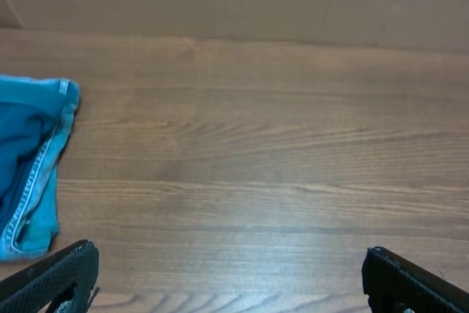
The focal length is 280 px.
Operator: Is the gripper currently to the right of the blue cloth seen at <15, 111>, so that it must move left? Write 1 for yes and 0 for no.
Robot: 1
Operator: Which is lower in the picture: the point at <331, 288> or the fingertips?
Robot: the point at <331, 288>
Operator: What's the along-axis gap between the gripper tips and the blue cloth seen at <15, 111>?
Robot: 298mm
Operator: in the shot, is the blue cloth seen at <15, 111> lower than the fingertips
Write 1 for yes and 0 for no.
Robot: 0
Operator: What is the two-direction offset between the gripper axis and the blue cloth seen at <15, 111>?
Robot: 297mm to the left / 40mm down
